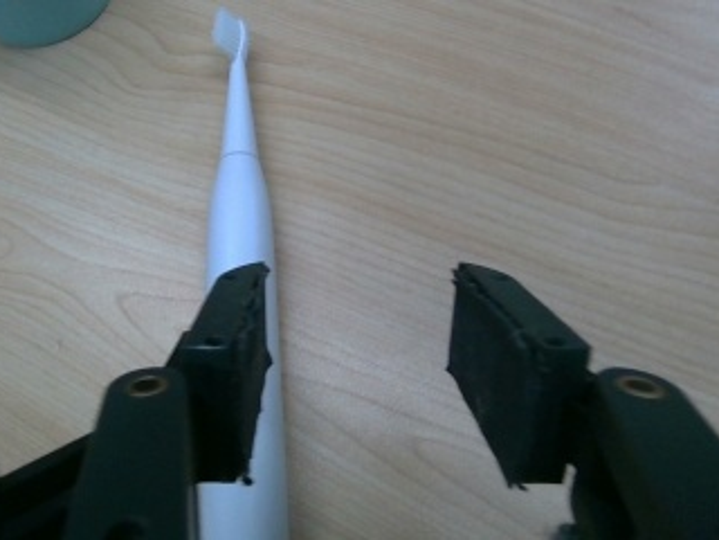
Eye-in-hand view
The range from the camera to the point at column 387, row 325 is 0.174 m.
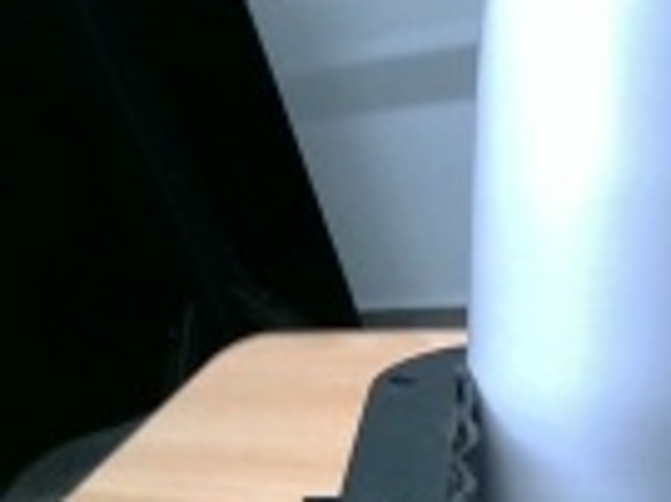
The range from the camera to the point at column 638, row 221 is 0.090 m.
